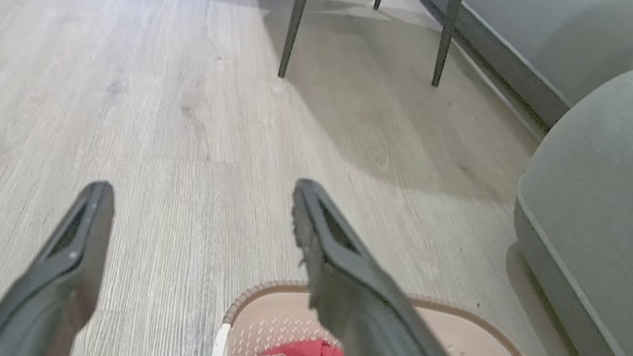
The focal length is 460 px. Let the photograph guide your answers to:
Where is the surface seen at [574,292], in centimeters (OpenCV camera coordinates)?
(29.9, 13.3, 61.8)

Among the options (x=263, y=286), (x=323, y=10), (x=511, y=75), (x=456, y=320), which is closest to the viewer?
(x=263, y=286)

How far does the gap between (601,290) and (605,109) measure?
0.212 m

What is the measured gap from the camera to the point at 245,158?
0.835m

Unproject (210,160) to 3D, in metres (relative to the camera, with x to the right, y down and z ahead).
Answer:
(-0.192, -0.032, 0.811)

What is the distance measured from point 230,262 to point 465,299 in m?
0.340

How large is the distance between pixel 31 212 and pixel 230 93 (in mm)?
491

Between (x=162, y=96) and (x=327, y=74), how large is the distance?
0.415 metres

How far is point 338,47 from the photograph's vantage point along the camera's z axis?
4.064ft

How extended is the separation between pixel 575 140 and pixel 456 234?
9.62 inches

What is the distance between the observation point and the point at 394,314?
0.261ft

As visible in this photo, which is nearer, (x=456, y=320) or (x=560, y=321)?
(x=456, y=320)

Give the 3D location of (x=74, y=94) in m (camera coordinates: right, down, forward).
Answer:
(-0.507, -0.176, 0.866)

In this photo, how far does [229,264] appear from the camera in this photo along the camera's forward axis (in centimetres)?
66.2

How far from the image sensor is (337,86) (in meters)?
1.091

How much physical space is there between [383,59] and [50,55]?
84.7 centimetres

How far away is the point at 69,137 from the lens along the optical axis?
0.771 meters

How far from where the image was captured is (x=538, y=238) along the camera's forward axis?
67.8cm

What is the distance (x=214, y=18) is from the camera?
1235mm

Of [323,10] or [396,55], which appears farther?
[323,10]

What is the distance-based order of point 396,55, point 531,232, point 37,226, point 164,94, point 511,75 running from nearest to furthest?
point 37,226 → point 531,232 → point 164,94 → point 511,75 → point 396,55

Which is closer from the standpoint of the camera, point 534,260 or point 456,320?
point 456,320

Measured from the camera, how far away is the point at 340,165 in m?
0.882
